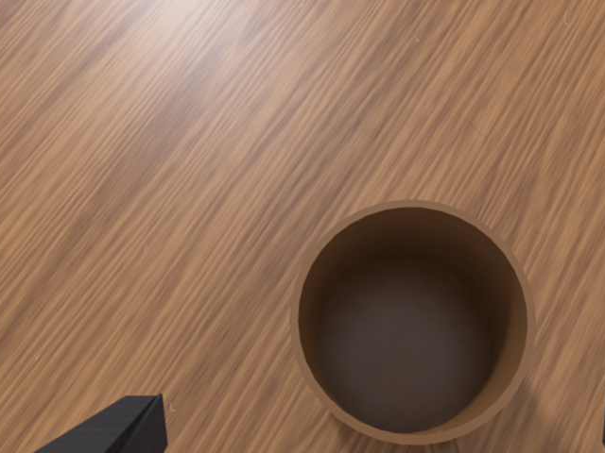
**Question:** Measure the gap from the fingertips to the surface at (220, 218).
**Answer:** The fingertips are 8.1 inches from the surface at (220, 218).

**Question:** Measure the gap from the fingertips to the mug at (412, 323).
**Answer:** The fingertips are 6.6 inches from the mug at (412, 323).

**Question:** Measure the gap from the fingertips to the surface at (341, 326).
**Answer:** The fingertips are 6.6 inches from the surface at (341, 326).

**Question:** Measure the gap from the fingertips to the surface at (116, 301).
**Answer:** The fingertips are 8.4 inches from the surface at (116, 301).

